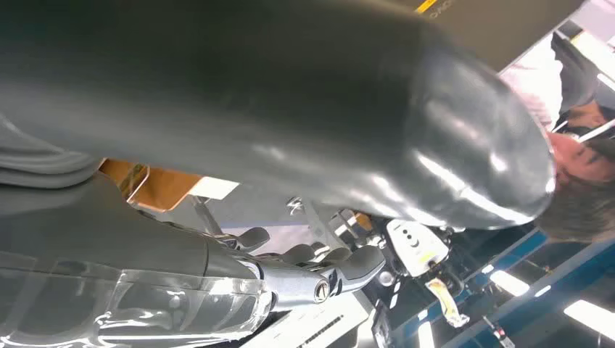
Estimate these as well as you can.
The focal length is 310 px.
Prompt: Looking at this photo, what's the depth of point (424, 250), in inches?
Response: 78.3 in.

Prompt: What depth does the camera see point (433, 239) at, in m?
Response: 1.982 m.

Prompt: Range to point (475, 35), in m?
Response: 0.347 m.

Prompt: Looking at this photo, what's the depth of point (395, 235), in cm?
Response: 202.8 cm.

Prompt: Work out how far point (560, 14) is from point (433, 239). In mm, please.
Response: 1850 mm.

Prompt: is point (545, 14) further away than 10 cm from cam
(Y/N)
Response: Y.

